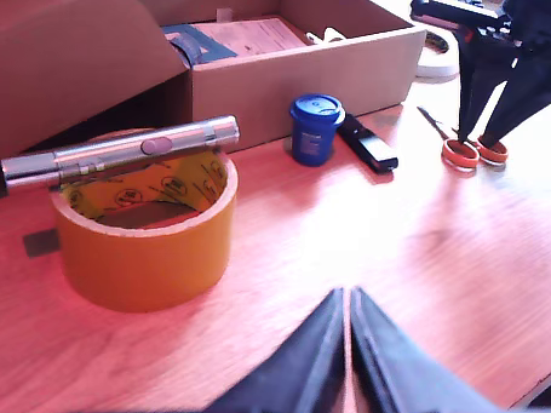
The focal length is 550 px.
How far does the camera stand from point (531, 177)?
0.390 m

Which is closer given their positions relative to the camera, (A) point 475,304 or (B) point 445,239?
(A) point 475,304

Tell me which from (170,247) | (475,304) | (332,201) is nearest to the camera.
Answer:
(170,247)

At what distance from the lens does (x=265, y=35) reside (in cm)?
52.9

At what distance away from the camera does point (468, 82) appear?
36.3 centimetres

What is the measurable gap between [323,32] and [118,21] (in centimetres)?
26.6

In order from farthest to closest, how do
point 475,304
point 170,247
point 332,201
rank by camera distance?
point 332,201 → point 475,304 → point 170,247

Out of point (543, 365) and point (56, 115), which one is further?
point (56, 115)

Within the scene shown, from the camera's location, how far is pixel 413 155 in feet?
1.307

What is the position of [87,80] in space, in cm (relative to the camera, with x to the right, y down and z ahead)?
(-10.1, -6.8, 30.8)

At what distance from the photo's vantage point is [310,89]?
1.266 feet

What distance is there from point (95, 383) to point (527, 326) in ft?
0.698

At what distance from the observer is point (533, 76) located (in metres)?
0.357

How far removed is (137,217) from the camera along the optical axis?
32.0 cm

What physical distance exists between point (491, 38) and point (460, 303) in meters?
0.165

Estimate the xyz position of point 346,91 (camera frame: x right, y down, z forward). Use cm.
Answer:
(5.4, -8.7, 40.8)

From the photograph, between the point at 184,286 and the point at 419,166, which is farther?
the point at 419,166

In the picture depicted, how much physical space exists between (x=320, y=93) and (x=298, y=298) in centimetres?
17.0

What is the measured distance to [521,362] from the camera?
266 millimetres

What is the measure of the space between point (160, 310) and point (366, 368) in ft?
0.620

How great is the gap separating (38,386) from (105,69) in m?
0.164

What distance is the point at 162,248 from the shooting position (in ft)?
0.811

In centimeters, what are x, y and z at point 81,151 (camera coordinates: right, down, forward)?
(-8.6, -2.5, 25.6)
